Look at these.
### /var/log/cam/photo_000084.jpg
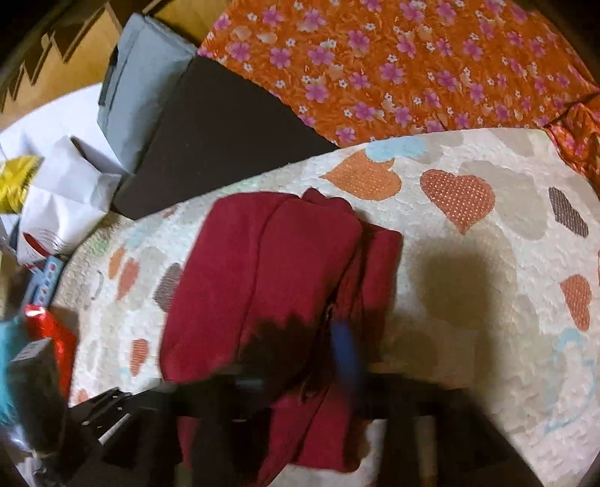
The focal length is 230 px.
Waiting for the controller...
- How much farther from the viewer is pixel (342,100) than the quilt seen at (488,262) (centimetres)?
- ~11.6 centimetres.
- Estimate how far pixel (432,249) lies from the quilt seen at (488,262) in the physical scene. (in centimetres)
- ~5.7 centimetres.
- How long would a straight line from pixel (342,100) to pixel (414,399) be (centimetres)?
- ~35.5 centimetres.
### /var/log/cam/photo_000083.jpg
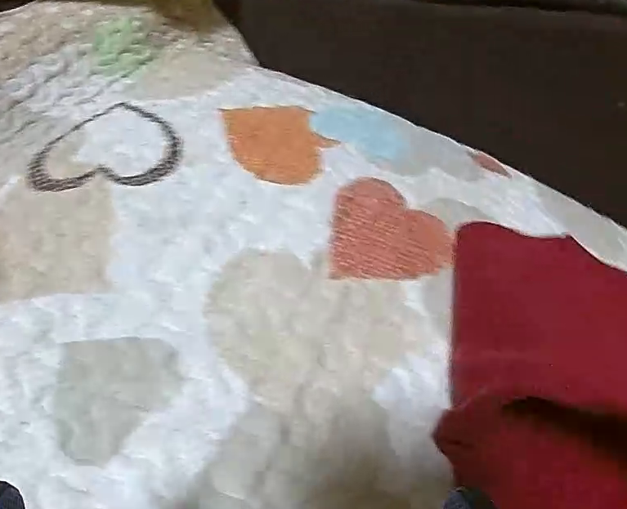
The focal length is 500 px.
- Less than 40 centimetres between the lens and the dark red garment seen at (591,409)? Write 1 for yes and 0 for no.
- 1
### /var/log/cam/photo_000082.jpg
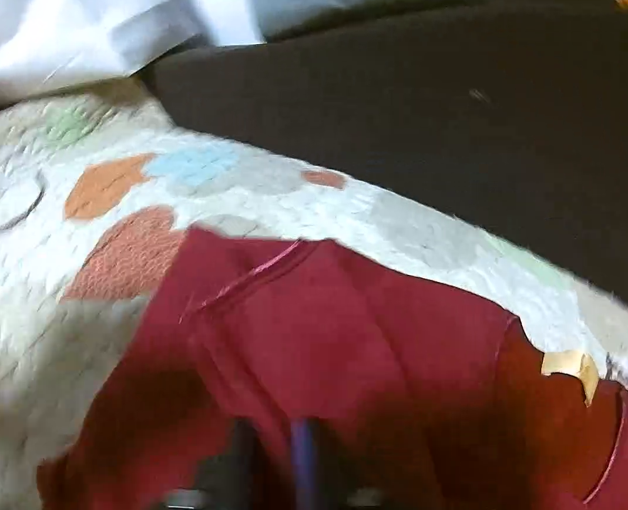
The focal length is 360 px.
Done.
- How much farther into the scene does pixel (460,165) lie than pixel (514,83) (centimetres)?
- ~5.8 centimetres.
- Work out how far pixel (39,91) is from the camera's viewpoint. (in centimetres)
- ~36.9 centimetres.
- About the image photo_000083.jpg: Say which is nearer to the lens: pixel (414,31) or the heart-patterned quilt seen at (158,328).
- The heart-patterned quilt seen at (158,328).
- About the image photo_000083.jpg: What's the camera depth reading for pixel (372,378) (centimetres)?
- ~25.8 centimetres.
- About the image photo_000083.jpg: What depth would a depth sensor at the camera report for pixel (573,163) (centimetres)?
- ~46.4 centimetres.
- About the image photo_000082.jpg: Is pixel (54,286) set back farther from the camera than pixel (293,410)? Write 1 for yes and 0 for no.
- 1
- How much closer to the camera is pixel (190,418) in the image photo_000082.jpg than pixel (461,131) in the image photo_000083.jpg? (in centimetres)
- 37.9 centimetres.
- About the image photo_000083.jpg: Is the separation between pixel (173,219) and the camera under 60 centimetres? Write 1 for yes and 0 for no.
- 1
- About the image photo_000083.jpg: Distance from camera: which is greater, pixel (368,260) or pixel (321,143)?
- Pixel (321,143).
